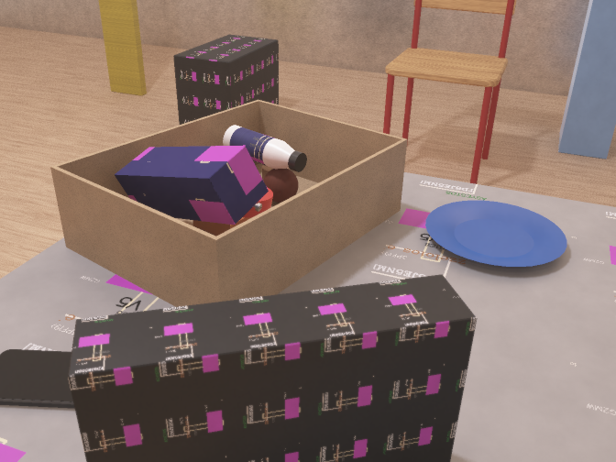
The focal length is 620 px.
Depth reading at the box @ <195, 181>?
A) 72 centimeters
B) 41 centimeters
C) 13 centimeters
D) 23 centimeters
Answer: A
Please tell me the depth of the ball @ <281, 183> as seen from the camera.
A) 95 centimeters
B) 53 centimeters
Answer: A
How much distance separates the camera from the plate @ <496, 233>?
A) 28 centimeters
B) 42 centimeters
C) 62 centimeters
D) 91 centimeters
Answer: D
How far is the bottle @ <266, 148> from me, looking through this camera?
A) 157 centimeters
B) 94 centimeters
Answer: B
